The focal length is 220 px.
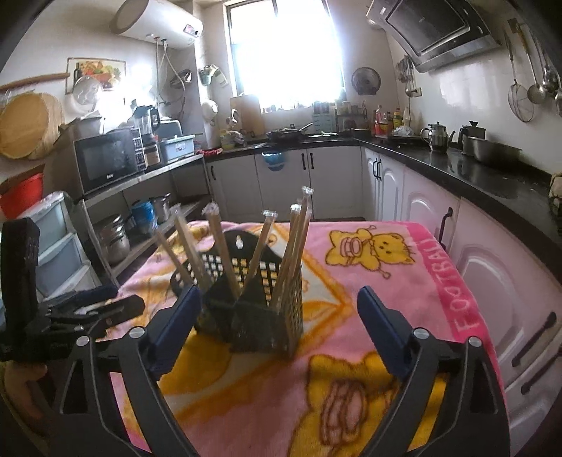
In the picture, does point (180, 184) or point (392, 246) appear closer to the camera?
point (392, 246)

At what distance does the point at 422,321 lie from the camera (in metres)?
0.27

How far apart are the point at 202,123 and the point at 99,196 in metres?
1.37

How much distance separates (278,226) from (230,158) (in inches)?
47.84

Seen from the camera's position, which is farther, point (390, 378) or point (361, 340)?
point (361, 340)

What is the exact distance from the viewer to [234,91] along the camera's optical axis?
189.8cm

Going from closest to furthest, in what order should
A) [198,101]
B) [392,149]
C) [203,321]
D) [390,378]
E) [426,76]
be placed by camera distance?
[390,378]
[203,321]
[392,149]
[426,76]
[198,101]

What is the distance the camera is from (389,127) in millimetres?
1482

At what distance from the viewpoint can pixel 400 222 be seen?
569mm

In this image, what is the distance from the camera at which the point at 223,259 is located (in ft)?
0.98

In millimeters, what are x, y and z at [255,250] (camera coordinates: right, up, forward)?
(-30, -24, 268)

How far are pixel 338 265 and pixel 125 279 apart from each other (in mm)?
1024

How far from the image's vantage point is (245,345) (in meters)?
0.29

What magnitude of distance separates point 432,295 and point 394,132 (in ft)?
5.12

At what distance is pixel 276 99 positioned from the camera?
1.93 meters

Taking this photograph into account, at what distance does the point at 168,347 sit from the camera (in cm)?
7.0

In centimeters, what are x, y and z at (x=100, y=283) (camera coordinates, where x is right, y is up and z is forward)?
(-86.1, -25.3, 75.2)

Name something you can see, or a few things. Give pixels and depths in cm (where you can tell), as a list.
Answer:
- dark plastic lattice basket [259,323]: 24.4 cm
- black counter [456,165]
